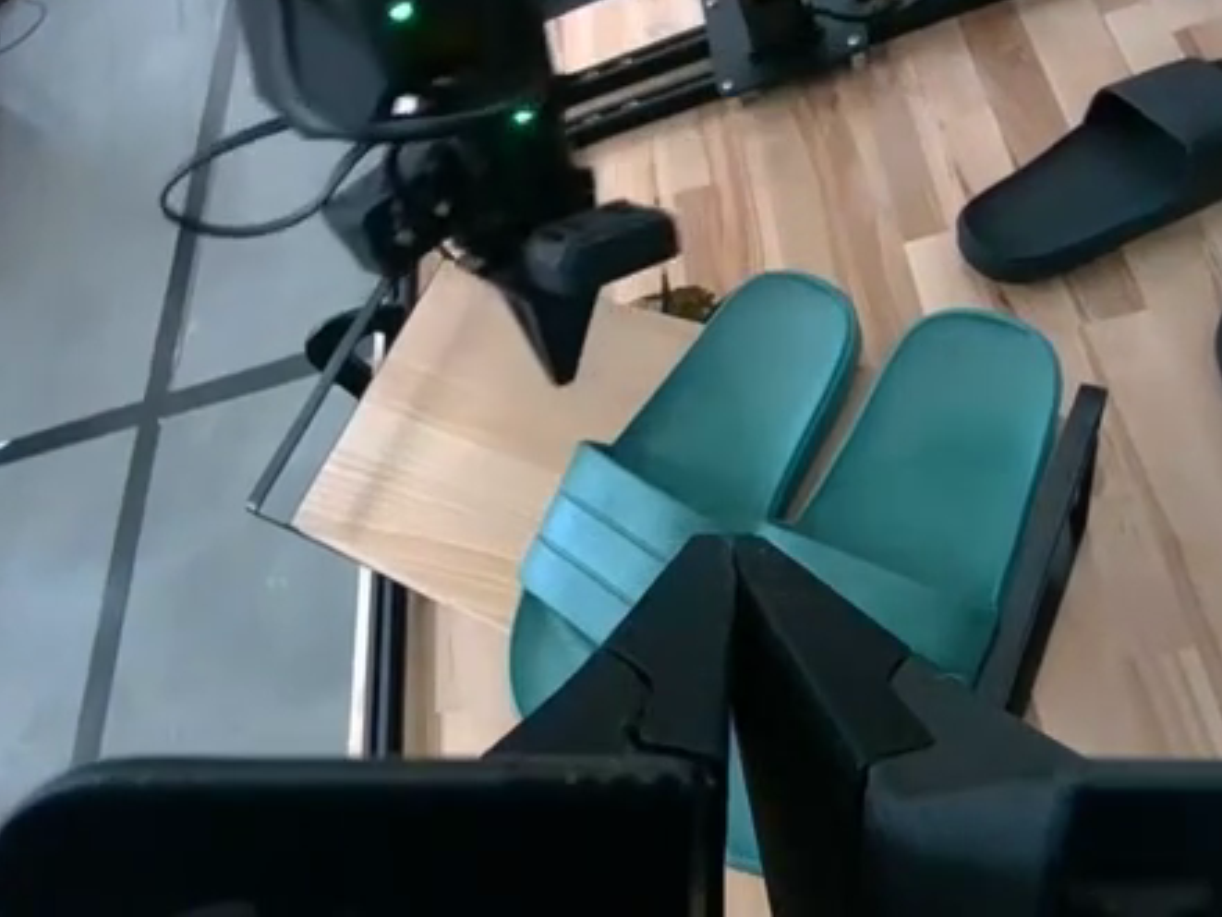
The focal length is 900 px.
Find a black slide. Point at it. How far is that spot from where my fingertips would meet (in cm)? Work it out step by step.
Where the fingertips would meet: pixel (743, 583), depth: about 11.0 cm
Black slide: pixel (1198, 126), depth: about 54.4 cm
Ahead = object depth - fingertip depth = 54.4 - 11.0 = 43.4 cm
Right of the fingertips: about 32.0 cm
Down from the fingertips: about -20.3 cm
Distance = sqrt(ahead^2 + right^2 + down^2) = sqrt(43.4^2 + 32.0^2 + (-20.3)^2) = 57.6 cm
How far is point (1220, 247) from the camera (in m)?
0.566
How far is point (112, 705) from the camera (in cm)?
182.9
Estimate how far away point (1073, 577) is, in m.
0.513
